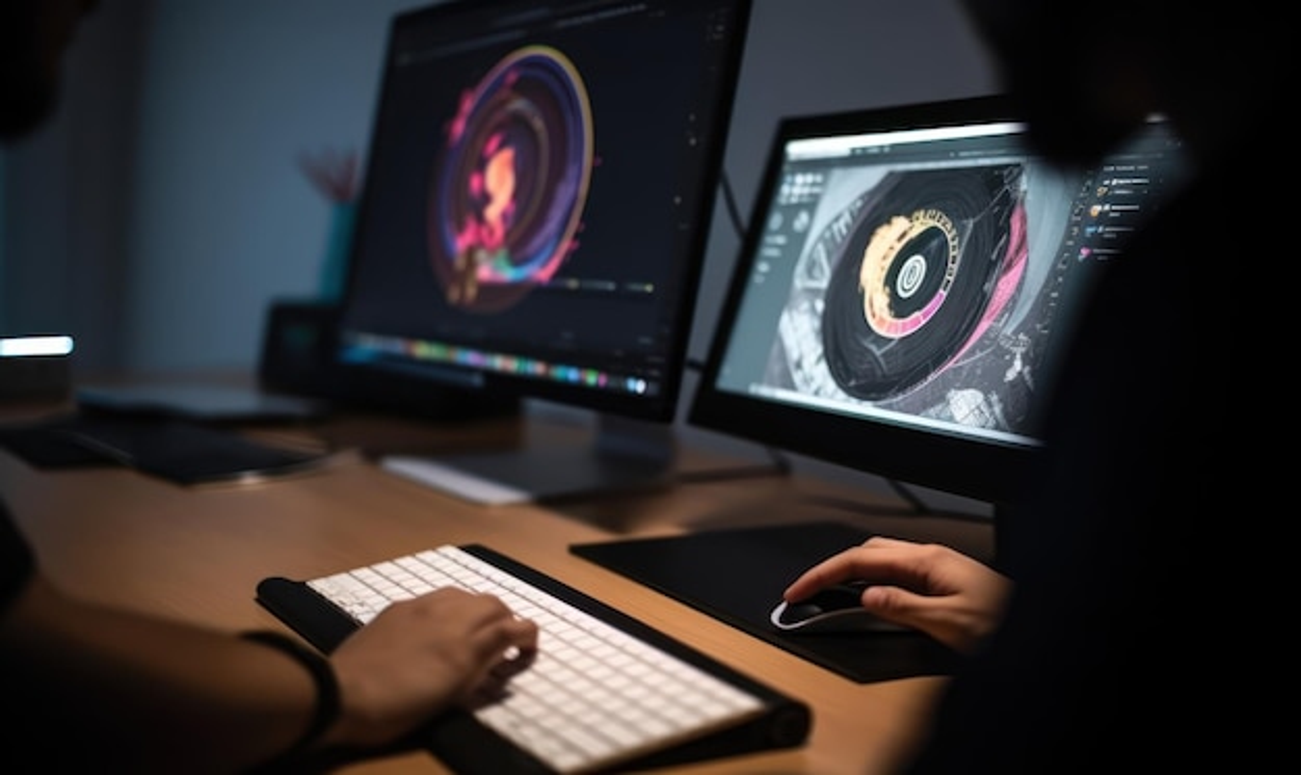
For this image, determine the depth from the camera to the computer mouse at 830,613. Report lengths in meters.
1.11 m
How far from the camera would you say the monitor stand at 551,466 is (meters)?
1.60 m
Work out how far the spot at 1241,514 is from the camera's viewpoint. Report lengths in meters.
0.83 m
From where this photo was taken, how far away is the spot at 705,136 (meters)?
1.37 m
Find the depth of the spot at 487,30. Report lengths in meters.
1.62 m
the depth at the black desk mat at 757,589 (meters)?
1.20 m
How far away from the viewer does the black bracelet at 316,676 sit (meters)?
0.97 m
